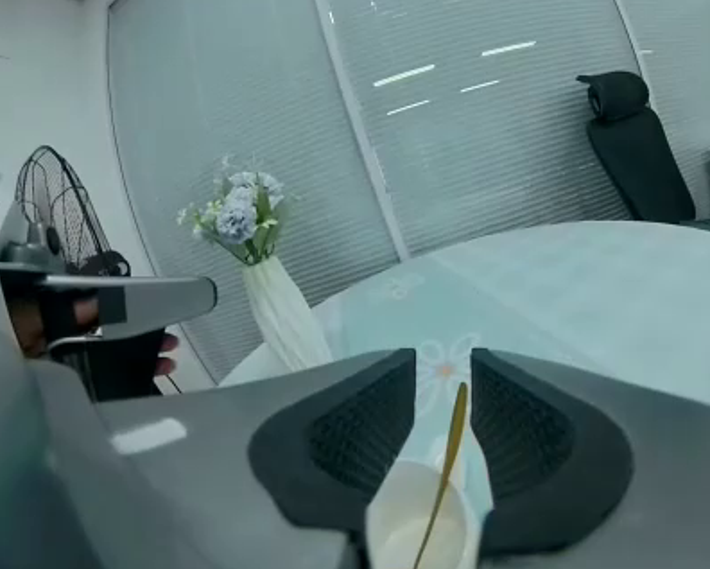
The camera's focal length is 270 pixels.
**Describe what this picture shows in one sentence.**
A gripper with two dark jaws is over a table with a pale floral covering, with a white cup holding a thin golden utensil between the jaws, a white vase of flowers, a black wire fan, a black chair and glass panels with blinds behind.

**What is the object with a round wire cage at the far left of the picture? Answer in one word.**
Fan

**What is the depth value of pixel x=355, y=126?**
76.6 centimeters.

**Is it pixel x=642, y=180 or pixel x=305, y=142 that's farther from the camera?**
Pixel x=305, y=142.

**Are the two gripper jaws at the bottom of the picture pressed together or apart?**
Slightly apart

**Is pixel x=612, y=121 further back in the scene than pixel x=542, y=164? (Y/N)**
N.

**Could you estimate how far the point @ x=646, y=166 is from the camera?**
43.9 centimeters.

